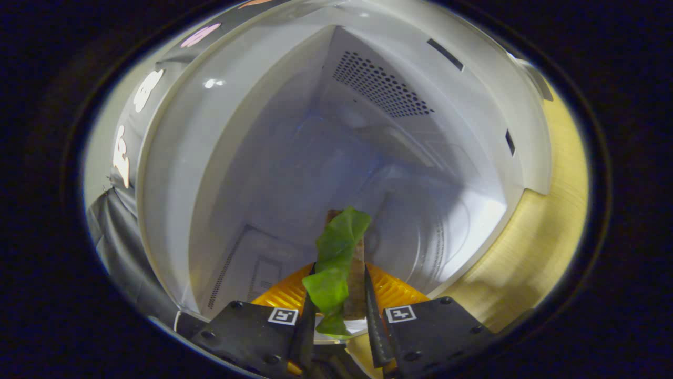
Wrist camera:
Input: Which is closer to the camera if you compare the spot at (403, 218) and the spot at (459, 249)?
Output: the spot at (459, 249)
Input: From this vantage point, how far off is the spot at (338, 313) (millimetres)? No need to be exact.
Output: approximately 81 mm
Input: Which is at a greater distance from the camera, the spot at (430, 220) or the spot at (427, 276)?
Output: the spot at (430, 220)
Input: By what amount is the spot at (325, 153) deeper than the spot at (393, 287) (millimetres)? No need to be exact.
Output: approximately 176 mm
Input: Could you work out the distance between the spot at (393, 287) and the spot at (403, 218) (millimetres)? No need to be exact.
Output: approximately 108 mm
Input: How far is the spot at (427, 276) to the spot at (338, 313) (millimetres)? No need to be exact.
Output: approximately 88 mm
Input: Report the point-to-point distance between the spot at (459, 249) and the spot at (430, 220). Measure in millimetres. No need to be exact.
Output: approximately 49 mm
